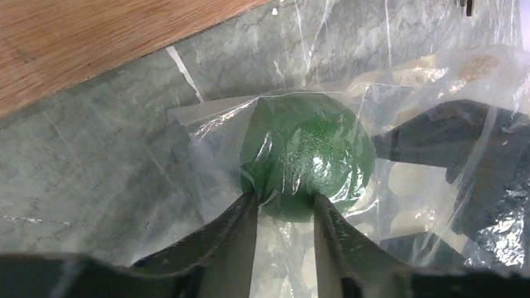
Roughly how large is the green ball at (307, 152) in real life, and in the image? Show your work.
Actual span ≈ 6.0 cm
Opposite edges: (307, 93), (307, 221)
Span in the image = 221 - 93 = 128 px
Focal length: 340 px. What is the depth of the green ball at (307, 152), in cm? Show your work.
Depth = focal length * actual span / span in the image = 340 * 6.0 / 128 = 15.9 cm
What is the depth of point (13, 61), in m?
0.107
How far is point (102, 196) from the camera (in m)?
0.140
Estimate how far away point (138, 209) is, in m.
0.150
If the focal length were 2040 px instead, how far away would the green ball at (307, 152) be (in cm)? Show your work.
Depth = focal length * actual span / span in the image = 2040 * 6.0 / 128 = 95.6 cm
